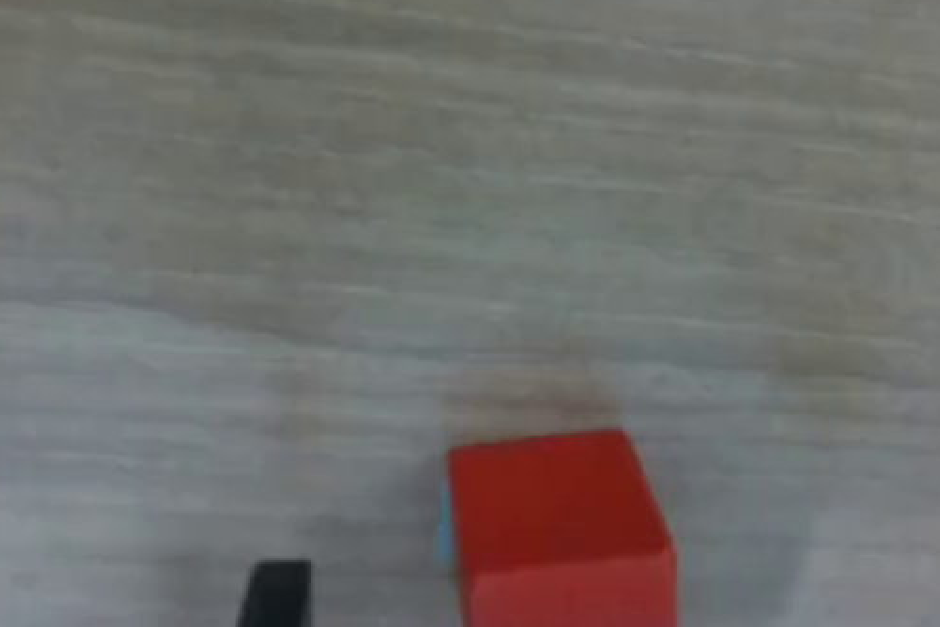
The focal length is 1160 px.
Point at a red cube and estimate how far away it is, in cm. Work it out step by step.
Location: (565, 544)
Endpoints: (458, 550), (669, 535)
Size in pixels = sqrt((669 - 458)^2 + (550 - 535)^2) = 212 px
Real size: about 2.6 cm
Depth = focal length * real size / size in pixels = 1160 * 2.6 / 212 = 14.2 cm
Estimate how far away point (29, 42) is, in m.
0.138
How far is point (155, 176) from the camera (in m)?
0.146
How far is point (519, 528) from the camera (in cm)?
14.7
